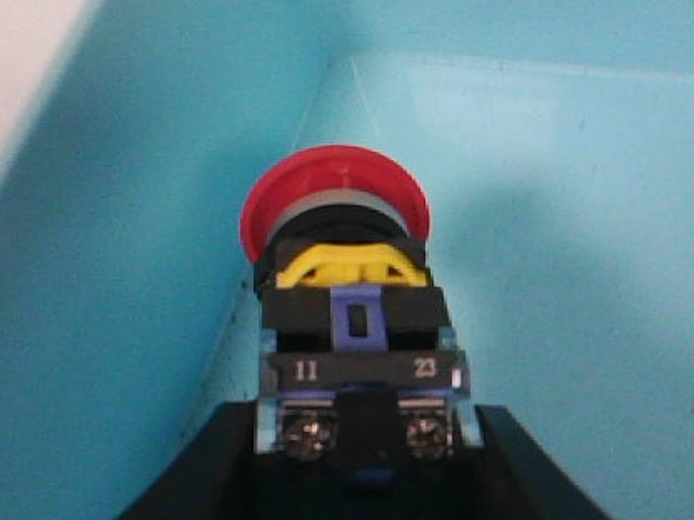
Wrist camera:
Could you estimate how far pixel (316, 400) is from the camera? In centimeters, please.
11.6 cm
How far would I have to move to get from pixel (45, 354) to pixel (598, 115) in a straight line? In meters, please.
0.186 m
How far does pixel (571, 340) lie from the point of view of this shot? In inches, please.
9.3 in
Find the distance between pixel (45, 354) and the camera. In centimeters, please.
18.9 cm
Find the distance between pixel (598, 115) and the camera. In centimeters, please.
27.2 cm
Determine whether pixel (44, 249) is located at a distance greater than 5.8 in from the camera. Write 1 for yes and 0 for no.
1
